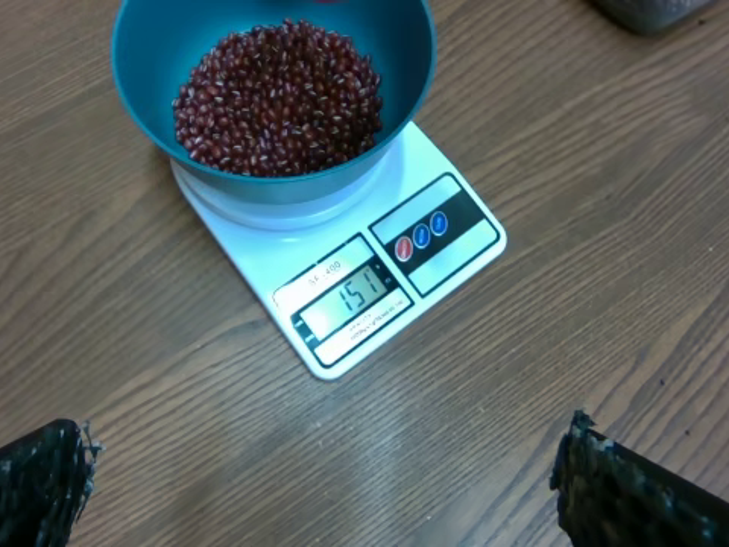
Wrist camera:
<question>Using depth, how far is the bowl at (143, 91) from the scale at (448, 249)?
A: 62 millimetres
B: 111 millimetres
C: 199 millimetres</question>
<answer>C</answer>
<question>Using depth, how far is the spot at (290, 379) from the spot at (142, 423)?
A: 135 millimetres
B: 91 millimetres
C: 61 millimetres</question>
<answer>B</answer>
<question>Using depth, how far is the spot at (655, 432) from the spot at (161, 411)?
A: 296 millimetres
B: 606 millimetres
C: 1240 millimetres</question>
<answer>A</answer>
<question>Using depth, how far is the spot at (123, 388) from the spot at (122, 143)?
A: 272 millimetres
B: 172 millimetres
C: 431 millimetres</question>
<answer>B</answer>
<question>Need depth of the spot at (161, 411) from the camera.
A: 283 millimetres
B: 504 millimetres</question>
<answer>A</answer>
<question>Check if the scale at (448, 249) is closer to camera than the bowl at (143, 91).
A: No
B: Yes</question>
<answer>A</answer>
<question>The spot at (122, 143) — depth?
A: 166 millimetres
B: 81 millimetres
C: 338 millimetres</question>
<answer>C</answer>
